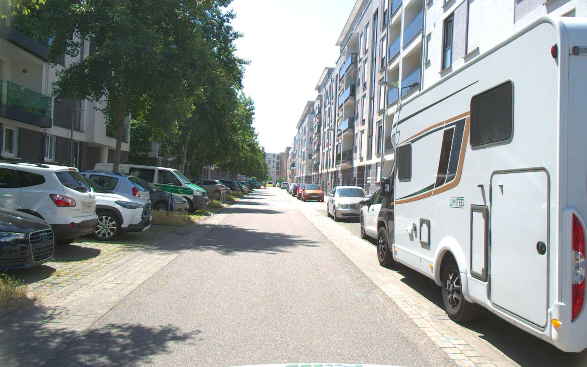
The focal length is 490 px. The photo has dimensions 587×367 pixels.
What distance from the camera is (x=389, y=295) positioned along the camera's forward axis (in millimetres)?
6752

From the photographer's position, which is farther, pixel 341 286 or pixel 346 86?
pixel 346 86

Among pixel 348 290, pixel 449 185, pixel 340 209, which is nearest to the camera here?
pixel 449 185

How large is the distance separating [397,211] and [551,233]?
14.1 feet

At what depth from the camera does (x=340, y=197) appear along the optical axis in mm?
20885

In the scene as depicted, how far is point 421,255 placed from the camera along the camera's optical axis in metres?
6.78

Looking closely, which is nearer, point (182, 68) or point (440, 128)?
point (440, 128)

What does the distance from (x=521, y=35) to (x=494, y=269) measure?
205cm

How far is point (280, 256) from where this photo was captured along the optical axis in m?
10.1

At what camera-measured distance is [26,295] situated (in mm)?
6036

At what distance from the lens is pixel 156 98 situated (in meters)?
16.7

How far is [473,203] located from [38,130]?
2189 cm

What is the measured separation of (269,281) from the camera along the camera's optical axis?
25.0 ft

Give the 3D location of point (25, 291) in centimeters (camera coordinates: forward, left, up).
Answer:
(602, 333, -129)

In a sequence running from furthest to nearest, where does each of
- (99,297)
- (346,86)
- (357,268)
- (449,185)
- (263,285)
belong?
(346,86), (357,268), (263,285), (99,297), (449,185)

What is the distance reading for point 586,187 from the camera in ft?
11.9

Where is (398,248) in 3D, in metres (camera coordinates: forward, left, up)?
(7.93, -1.61, -1.04)

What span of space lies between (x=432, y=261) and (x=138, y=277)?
444 cm

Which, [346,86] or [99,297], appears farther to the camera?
[346,86]

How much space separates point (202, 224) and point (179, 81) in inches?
191

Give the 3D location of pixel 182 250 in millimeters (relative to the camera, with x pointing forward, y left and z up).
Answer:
(10713, 2513, -1456)

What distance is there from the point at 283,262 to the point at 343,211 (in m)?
11.0

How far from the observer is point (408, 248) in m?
7.46
